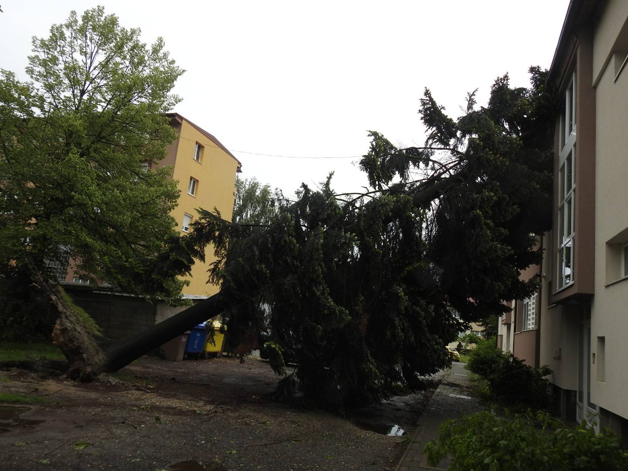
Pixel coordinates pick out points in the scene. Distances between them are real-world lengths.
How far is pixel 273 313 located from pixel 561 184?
7.19 metres

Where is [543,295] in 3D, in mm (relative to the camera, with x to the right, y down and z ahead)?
(6416, 1679, 14320)

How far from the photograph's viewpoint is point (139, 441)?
244 inches

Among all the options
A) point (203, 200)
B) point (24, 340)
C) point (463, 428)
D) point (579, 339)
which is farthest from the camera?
point (203, 200)

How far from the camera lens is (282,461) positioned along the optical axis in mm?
6156

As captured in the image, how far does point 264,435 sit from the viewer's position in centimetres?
738

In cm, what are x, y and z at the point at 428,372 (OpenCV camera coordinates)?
(247, 296, 1107)

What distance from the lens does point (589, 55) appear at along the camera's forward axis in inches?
391

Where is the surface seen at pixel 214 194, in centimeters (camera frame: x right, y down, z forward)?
(-608, -251, 3119)

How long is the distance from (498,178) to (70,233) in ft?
38.6

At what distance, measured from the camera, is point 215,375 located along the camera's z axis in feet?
46.1

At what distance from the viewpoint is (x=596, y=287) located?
8.57m

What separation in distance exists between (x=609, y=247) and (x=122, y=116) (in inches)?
564

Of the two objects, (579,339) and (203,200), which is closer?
(579,339)

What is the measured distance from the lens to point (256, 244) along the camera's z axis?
1012 centimetres

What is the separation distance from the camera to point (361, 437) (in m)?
8.21

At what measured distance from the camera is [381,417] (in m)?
11.0

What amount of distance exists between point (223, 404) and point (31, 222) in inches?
441

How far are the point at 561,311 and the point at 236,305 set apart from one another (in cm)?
746

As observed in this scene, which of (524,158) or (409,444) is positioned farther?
(524,158)

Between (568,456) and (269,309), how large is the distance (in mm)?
6739

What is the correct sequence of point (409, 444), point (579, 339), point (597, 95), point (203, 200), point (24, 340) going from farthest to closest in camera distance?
point (203, 200) → point (24, 340) → point (579, 339) → point (597, 95) → point (409, 444)

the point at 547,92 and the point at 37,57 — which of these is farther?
the point at 37,57
